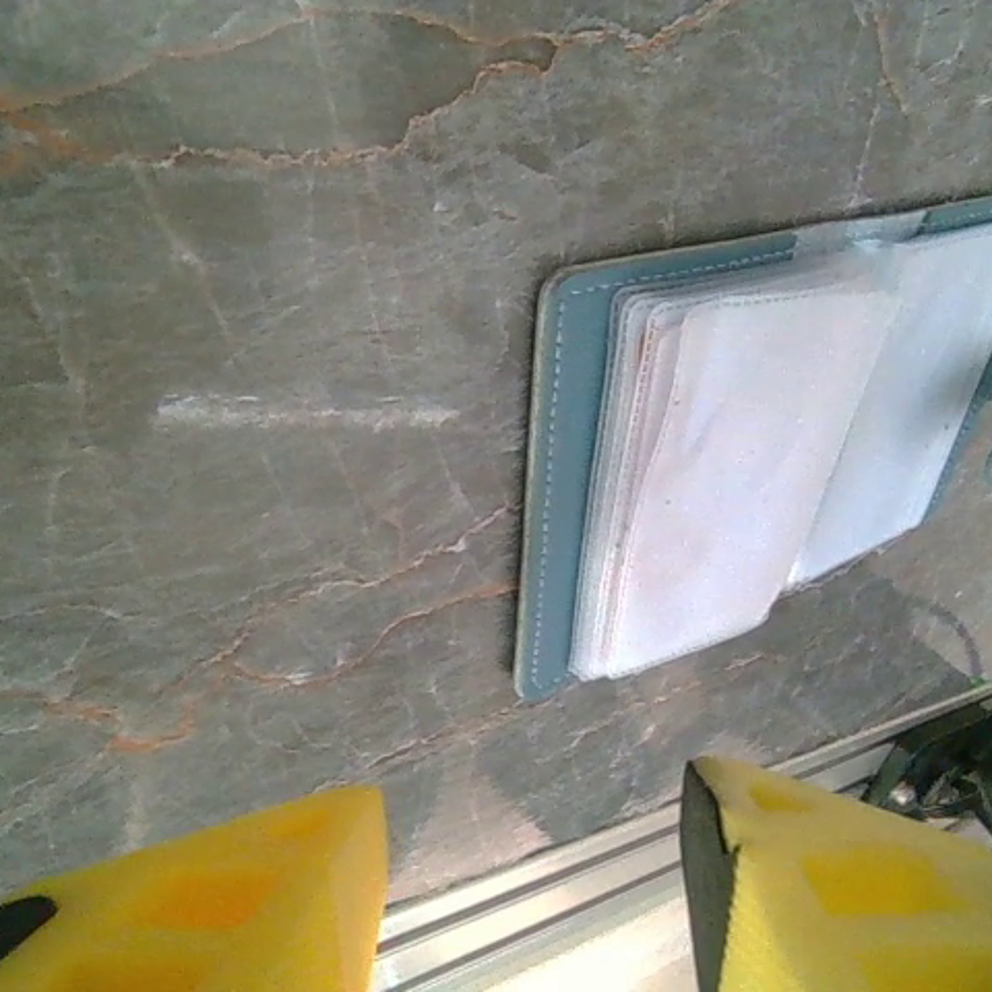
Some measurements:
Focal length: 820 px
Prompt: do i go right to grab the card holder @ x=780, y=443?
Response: yes

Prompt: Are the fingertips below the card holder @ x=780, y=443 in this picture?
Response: Yes.

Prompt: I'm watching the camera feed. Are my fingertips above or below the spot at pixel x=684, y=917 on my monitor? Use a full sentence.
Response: The fingertips appear above the spot at pixel x=684, y=917 in the image.

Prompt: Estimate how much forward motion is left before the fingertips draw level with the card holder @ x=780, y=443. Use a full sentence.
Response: In the gripper's forward direction, the gap from the tips to the card holder @ x=780, y=443 measures 8.7 centimeters.

